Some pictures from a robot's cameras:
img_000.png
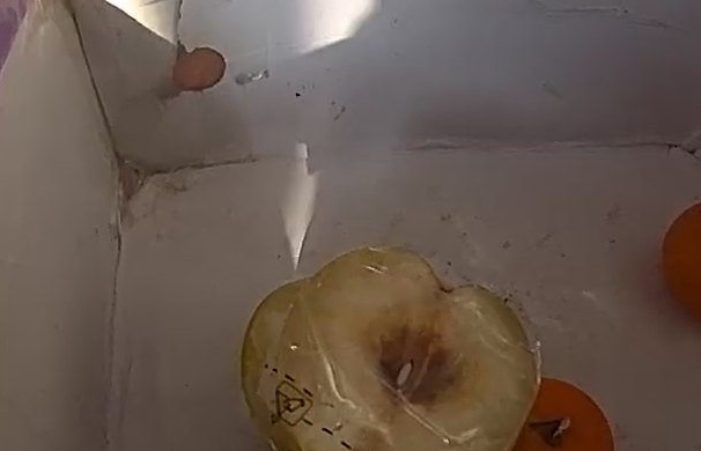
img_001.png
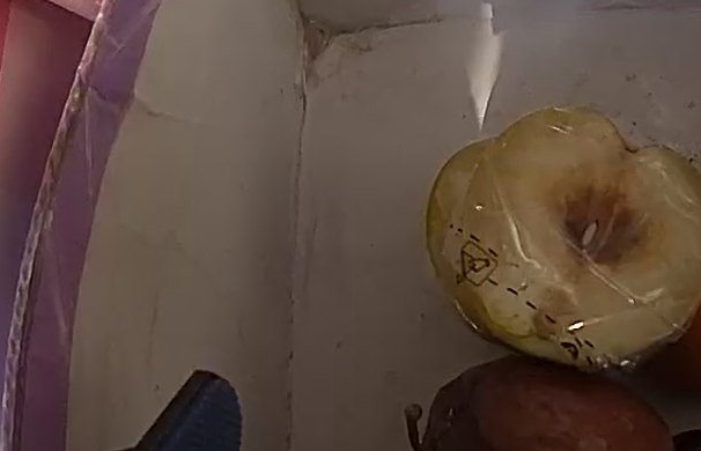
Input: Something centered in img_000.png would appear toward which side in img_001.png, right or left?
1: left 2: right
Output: 2: right
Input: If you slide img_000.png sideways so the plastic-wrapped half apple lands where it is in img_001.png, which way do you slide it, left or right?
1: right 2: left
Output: 1: right
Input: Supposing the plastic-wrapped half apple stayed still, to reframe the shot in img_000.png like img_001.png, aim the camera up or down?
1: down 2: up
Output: 1: down
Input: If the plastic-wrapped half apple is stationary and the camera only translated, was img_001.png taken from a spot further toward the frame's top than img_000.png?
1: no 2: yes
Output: 1: no
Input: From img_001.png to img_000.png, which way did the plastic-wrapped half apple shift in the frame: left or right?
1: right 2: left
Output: 2: left
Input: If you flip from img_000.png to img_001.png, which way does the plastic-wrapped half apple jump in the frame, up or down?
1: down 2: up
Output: 2: up
